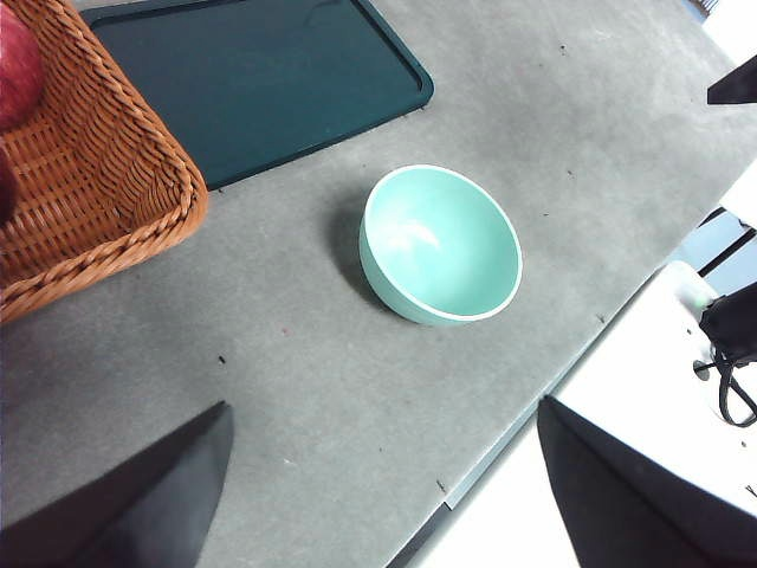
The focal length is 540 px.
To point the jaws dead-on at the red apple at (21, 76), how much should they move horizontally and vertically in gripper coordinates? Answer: Move the gripper 19.7 centimetres left and 7.5 centimetres up.
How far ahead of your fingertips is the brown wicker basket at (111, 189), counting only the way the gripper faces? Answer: The brown wicker basket at (111, 189): 22.2 centimetres.
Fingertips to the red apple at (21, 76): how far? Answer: roughly 29.2 centimetres
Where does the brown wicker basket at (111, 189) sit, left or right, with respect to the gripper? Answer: Looks like left.
